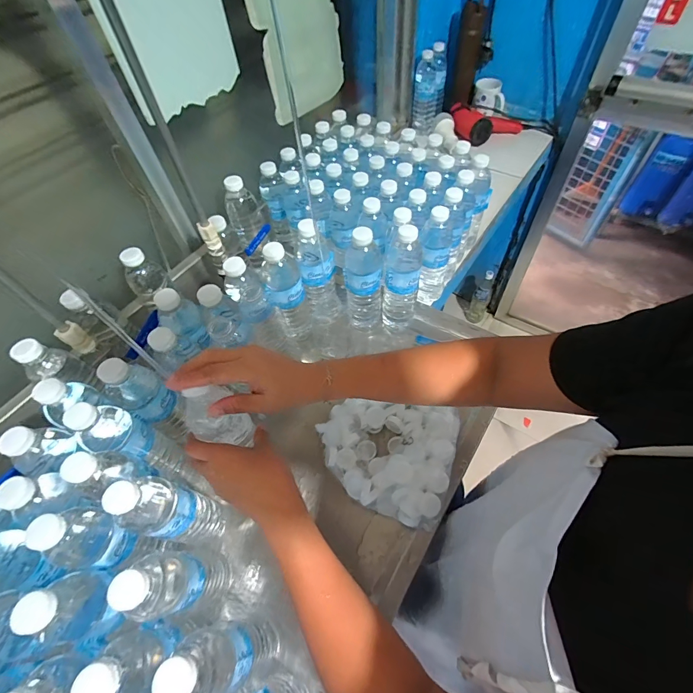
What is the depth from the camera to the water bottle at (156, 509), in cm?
43.4
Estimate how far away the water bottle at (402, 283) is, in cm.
61.3
